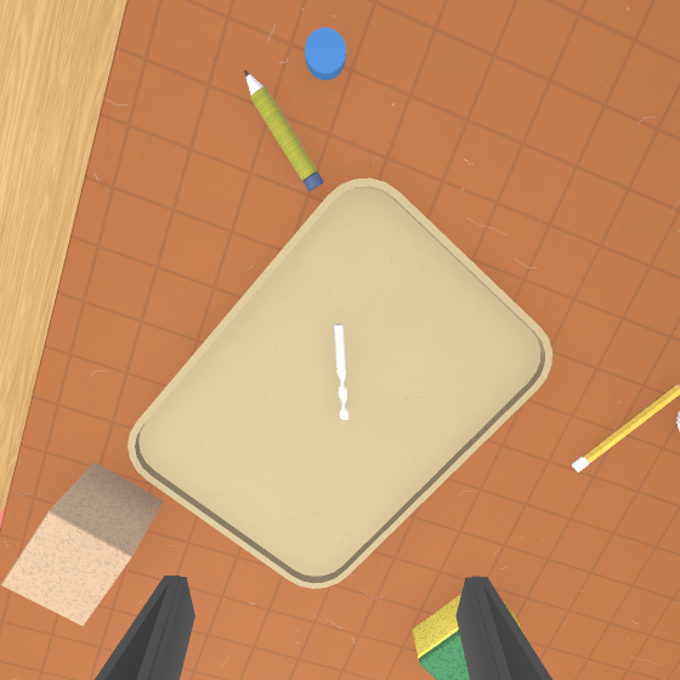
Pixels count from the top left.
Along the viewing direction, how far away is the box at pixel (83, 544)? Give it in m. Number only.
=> 0.355
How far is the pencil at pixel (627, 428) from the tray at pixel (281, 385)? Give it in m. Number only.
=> 0.304
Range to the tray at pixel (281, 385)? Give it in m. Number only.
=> 0.406
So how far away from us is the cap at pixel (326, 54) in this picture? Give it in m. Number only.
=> 0.333
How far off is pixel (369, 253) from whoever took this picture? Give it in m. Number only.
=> 0.381
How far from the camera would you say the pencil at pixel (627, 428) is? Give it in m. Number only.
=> 0.422
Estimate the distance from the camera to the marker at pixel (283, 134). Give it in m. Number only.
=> 0.348
